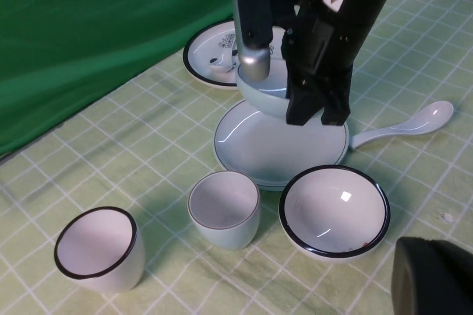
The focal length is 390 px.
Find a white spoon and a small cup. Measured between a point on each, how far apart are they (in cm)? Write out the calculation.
White spoon: pixel (431, 118), depth ≈ 52.0 cm
Small cup: pixel (98, 245), depth ≈ 39.9 cm
Difference across the image ≈ 40.6 cm
Depth difference = 52.0 - 39.9 = 12.1 cm
Straight-line distance = √(difference across the image² + depth difference²) = √(40.6² + 12.1²) = 42.4 cm
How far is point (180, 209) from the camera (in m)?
0.477
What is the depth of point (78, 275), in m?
0.348
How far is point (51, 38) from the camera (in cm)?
53.6
